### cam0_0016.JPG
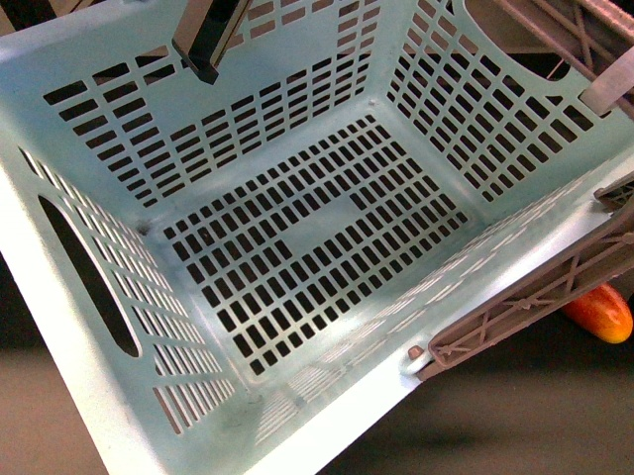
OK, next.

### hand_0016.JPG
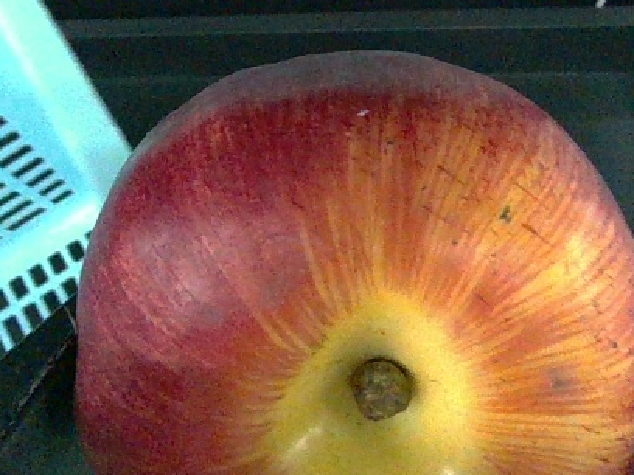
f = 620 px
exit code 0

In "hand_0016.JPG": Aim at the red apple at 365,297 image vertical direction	up
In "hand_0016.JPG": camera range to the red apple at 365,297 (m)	0.062
